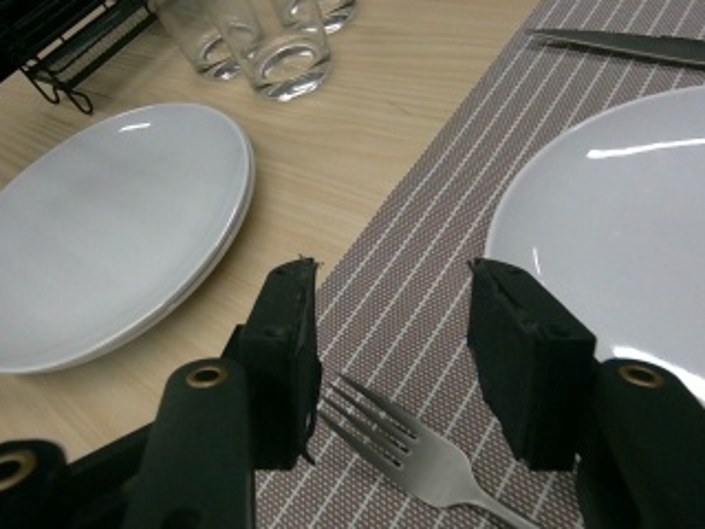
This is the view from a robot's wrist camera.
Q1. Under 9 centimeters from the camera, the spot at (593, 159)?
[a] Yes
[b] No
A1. [b]

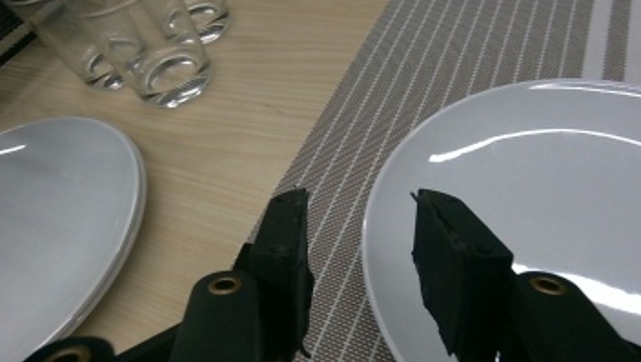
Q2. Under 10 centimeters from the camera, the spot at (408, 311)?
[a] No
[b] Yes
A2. [a]

